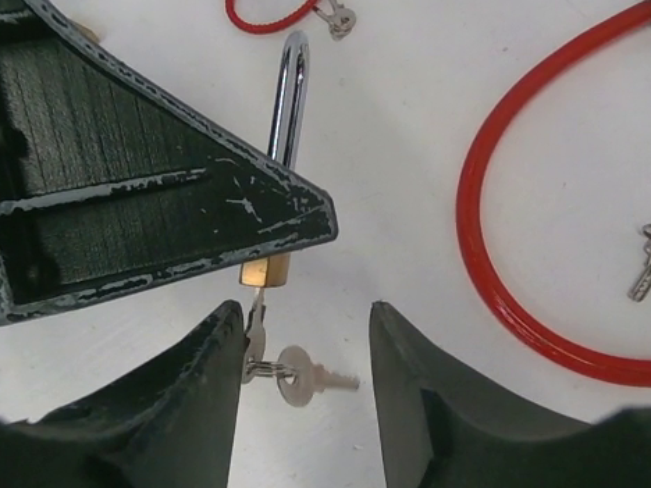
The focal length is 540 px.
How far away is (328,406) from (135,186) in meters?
0.186

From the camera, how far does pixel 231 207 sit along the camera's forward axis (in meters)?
0.132

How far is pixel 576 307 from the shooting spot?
10.62 inches

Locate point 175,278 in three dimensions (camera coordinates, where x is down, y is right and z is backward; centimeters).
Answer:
(0.8, -3.5, -12.5)

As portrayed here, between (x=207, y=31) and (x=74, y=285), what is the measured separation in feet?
0.943

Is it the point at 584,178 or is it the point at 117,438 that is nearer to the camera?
the point at 117,438

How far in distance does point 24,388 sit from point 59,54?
25.2cm

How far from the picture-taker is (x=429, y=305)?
282 mm

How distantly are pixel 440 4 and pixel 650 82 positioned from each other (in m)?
0.129

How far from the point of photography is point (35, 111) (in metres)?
0.115

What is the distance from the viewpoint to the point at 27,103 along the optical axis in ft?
0.377

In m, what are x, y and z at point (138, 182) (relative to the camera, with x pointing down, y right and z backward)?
(-0.014, -0.042, -0.120)

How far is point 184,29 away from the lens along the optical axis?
14.36 inches

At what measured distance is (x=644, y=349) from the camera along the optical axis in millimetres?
259

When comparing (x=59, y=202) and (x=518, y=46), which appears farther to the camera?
(x=518, y=46)

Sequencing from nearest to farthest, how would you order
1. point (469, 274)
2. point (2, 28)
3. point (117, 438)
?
1. point (117, 438)
2. point (2, 28)
3. point (469, 274)

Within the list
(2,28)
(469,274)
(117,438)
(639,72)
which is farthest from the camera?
(639,72)

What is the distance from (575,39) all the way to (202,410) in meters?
0.305

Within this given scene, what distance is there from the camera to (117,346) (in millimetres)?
302

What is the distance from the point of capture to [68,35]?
11.4 cm

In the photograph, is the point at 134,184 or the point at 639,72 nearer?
the point at 134,184

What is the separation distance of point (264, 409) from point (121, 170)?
188 mm

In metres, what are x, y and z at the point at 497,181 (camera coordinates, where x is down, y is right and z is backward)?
(-0.034, 0.093, -0.296)
